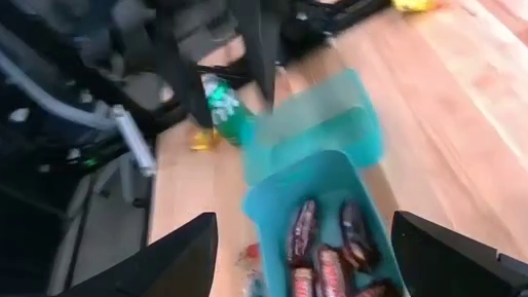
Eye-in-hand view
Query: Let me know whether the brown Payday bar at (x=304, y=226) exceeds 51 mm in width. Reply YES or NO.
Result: NO
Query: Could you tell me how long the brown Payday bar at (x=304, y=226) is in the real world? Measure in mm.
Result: 84 mm
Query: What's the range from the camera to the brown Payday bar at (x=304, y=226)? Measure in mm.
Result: 413 mm
